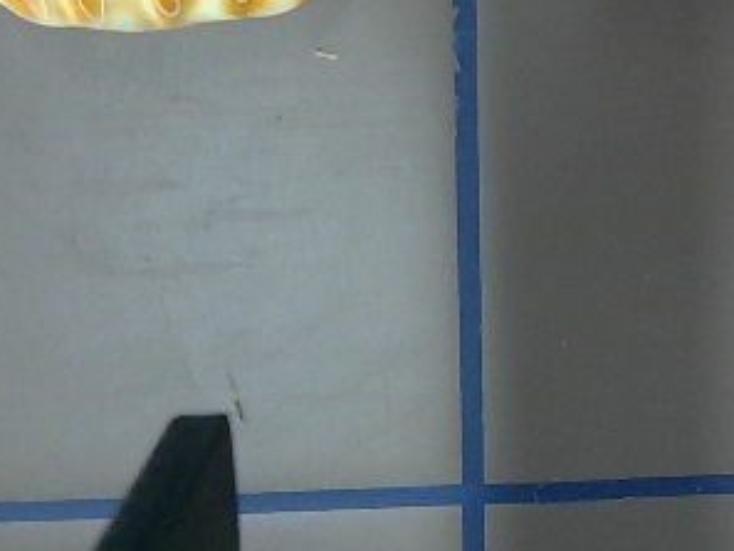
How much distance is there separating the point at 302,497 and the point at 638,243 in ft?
0.627

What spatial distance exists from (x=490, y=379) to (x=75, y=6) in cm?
23.4

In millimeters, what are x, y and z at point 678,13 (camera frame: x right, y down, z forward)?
(128, -108, 461)

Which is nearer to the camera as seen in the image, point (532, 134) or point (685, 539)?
point (532, 134)

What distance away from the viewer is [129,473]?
0.546m

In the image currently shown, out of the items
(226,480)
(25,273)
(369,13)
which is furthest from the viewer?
(25,273)

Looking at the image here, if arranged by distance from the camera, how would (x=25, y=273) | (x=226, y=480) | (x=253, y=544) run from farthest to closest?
(x=253, y=544) > (x=25, y=273) > (x=226, y=480)

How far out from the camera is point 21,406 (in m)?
0.539

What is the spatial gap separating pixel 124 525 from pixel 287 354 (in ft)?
1.315

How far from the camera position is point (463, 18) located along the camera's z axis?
46.9 cm

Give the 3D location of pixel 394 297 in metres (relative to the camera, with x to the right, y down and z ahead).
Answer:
(0.012, 0.010, 0.511)

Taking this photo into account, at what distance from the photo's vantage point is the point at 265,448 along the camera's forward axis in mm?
538

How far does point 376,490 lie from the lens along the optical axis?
0.540 meters

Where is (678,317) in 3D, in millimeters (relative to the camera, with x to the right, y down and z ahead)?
(137, 19, 504)

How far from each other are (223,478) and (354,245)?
1.194 feet

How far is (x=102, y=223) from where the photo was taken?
50.9 cm

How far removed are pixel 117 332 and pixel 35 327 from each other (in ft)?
0.115

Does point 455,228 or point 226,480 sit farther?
point 455,228

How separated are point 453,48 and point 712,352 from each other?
0.178 metres

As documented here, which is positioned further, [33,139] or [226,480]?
[33,139]

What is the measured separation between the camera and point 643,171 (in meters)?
0.484

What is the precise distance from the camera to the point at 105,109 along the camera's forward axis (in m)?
0.493

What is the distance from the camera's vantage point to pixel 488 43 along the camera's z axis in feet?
1.547
